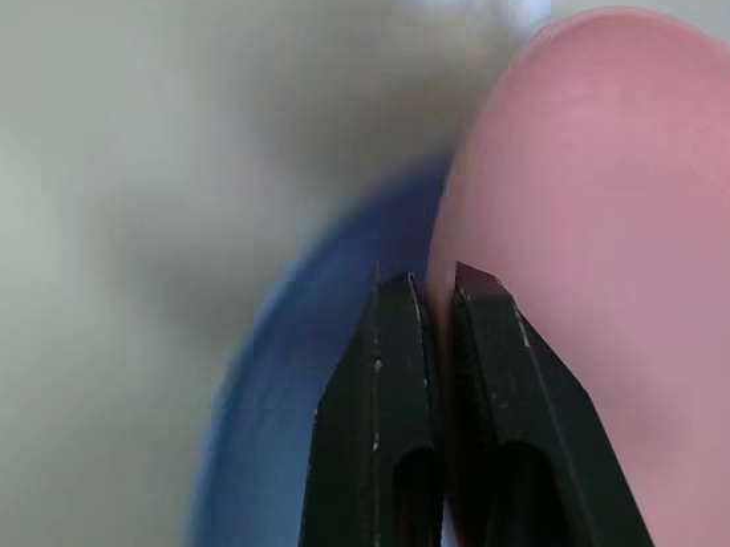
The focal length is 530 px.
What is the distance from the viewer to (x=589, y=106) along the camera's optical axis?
138 mm

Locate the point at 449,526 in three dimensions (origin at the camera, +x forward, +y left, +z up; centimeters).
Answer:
(7.4, -1.2, -3.6)

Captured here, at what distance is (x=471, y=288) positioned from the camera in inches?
3.13

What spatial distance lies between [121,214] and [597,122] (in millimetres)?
126

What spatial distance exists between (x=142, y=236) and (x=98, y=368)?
0.03 metres

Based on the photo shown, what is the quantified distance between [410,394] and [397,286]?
22 millimetres

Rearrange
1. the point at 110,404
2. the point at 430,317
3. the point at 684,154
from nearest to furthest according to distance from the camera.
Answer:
the point at 430,317, the point at 110,404, the point at 684,154

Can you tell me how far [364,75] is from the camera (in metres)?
0.16

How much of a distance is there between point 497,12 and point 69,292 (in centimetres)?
16.4

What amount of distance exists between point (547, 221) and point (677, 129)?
7.1 centimetres

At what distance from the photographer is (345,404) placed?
64 mm

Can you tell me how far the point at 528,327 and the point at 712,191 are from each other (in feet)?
0.44

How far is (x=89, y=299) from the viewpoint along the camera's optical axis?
0.401ft

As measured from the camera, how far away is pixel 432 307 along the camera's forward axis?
84mm

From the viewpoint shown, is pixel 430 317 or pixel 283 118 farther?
pixel 283 118

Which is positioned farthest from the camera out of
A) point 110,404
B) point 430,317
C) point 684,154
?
point 684,154

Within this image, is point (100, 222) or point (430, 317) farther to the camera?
point (100, 222)

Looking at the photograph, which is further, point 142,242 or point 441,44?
point 441,44

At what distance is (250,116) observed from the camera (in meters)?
0.14

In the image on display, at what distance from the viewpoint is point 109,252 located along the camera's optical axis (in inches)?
4.91

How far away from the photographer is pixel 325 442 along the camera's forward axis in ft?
0.20

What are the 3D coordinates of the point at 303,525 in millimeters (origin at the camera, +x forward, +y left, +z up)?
(55, 6, -26)

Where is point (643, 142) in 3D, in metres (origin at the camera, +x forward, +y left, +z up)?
(0.150, -0.082, 0.038)
